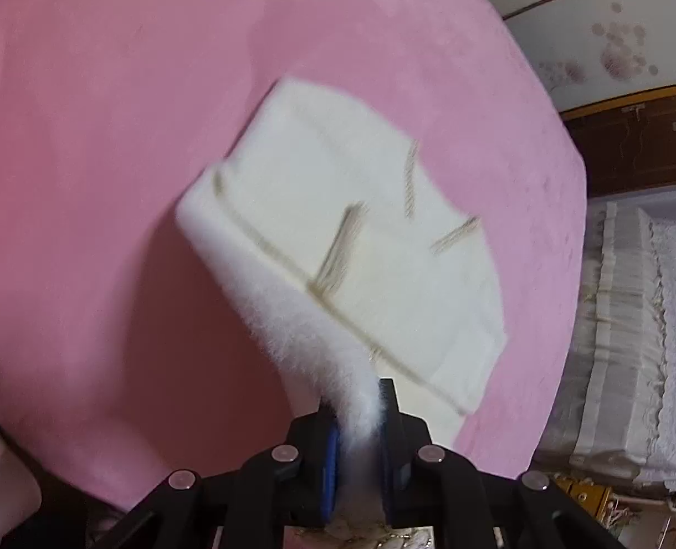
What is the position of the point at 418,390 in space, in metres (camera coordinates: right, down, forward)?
(0.128, 0.185, 0.512)

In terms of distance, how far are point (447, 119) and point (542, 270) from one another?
0.541 m

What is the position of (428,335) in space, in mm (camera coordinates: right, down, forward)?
(143, 97, 522)

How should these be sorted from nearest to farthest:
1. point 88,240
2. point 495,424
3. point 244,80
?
1. point 88,240
2. point 244,80
3. point 495,424

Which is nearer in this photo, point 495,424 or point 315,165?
point 315,165

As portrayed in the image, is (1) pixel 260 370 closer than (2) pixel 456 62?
Yes

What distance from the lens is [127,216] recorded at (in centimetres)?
30.6

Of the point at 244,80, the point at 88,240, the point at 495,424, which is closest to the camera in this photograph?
the point at 88,240

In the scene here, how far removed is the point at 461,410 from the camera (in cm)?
56.7

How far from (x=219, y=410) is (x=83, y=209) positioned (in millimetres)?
263

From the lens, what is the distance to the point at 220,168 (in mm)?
369

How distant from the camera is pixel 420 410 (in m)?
0.510

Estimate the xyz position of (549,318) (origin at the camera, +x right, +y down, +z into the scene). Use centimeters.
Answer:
(64.6, 12.5, 89.6)

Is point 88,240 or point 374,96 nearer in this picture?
point 88,240

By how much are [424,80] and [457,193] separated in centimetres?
26.7

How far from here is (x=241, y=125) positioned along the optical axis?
0.393m

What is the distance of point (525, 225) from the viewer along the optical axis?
84.6 cm

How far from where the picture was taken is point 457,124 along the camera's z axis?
694 mm

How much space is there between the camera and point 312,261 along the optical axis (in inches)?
16.74

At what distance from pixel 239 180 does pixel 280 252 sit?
100 mm

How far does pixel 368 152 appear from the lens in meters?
0.499

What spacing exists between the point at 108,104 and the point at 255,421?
0.410 meters

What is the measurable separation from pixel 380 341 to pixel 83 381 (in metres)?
0.377
